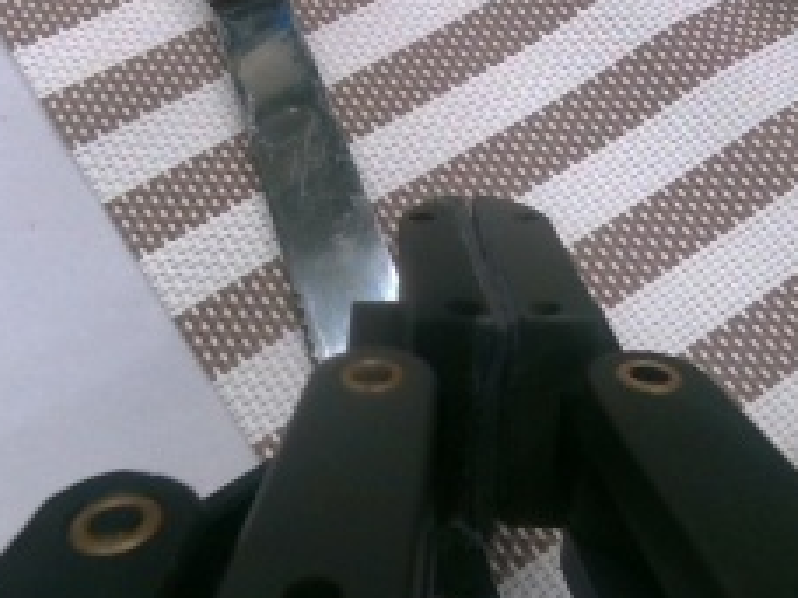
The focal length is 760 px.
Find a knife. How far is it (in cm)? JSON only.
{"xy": [337, 257], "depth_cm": 10.9}
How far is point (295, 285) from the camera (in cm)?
11.1
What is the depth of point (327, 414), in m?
0.073
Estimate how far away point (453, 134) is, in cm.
12.3
